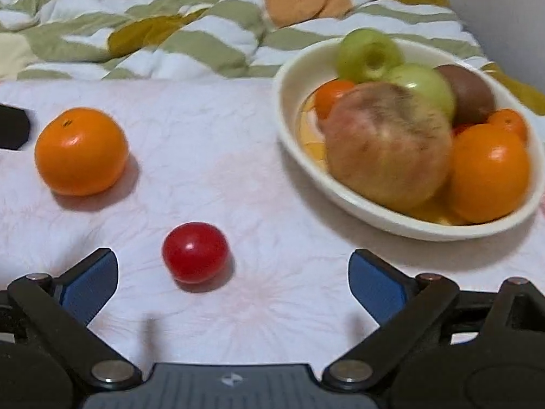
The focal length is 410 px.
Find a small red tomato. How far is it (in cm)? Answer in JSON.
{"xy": [195, 250], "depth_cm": 18.9}
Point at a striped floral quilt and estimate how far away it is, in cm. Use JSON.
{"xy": [171, 8], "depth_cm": 82.7}
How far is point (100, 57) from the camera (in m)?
0.704
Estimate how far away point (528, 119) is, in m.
0.239
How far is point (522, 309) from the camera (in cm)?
7.1
